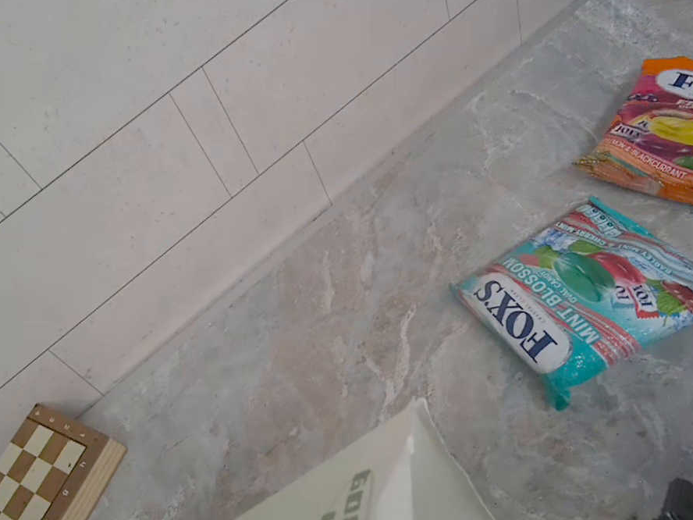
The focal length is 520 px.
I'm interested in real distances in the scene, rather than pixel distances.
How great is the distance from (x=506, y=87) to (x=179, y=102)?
1.207ft

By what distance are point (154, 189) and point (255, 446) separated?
246mm

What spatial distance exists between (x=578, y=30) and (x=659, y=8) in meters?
0.078

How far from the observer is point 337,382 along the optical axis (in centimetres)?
44.8

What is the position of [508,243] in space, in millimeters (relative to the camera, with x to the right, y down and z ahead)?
(142, -11, 486)

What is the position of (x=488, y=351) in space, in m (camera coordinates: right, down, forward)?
(0.111, 0.070, 0.424)

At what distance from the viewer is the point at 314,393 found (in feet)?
1.473

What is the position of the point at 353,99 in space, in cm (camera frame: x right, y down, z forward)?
(0.3, -16.2, 58.7)

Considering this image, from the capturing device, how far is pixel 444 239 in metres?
0.512

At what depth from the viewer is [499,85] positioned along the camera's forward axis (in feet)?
2.072

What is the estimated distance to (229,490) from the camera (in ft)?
1.363

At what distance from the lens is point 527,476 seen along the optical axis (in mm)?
357

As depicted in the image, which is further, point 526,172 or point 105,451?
point 526,172

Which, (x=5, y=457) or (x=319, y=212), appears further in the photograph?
(x=319, y=212)

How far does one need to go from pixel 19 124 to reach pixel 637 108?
0.526 metres

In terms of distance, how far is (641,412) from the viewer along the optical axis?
1.189 ft

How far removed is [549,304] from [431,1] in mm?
355

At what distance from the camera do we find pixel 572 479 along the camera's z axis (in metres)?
0.348

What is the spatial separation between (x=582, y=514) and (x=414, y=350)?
0.538 ft

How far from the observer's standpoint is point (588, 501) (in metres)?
0.337

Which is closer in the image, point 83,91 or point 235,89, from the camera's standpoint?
point 83,91

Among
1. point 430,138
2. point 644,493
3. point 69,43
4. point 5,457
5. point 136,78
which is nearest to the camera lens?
point 644,493

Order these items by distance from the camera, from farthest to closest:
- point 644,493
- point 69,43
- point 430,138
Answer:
point 430,138 → point 69,43 → point 644,493
